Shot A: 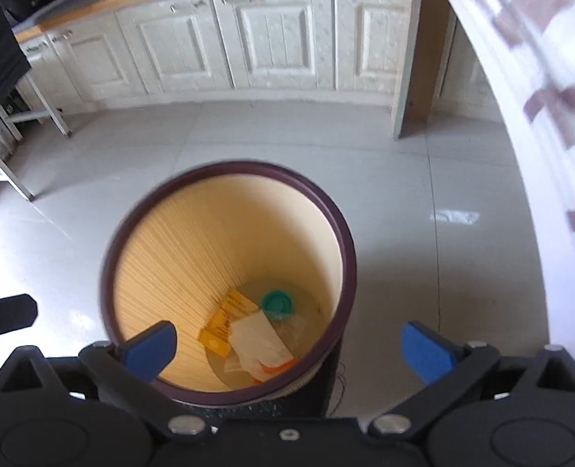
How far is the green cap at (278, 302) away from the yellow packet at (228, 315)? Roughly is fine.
3 inches
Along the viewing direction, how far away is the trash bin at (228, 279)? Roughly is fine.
21 inches
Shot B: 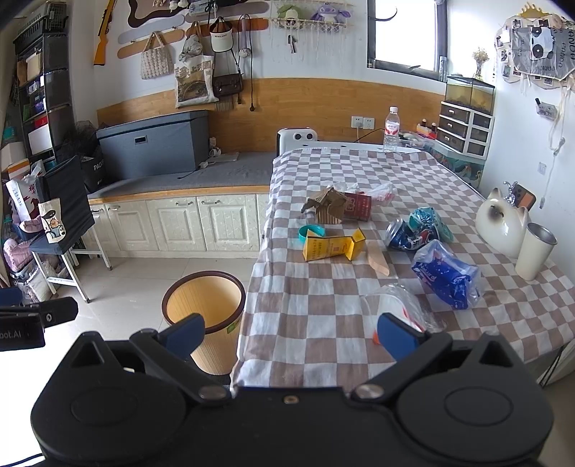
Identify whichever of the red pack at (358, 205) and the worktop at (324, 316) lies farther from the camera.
the red pack
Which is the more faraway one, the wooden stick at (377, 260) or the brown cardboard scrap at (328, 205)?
the brown cardboard scrap
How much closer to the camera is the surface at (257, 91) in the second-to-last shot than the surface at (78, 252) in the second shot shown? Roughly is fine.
15 inches
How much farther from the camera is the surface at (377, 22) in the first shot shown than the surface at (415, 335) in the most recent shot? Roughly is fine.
29 inches
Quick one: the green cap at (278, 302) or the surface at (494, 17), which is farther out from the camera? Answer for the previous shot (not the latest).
the green cap at (278, 302)
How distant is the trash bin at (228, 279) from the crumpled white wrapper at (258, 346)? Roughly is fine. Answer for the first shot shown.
5 inches
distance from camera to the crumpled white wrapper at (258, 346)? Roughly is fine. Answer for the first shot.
19 inches
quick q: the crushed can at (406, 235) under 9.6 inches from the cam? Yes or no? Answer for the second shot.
no
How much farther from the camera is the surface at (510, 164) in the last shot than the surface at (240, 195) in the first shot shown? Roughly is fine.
27 inches
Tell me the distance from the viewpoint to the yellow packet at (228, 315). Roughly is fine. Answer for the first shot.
20 inches
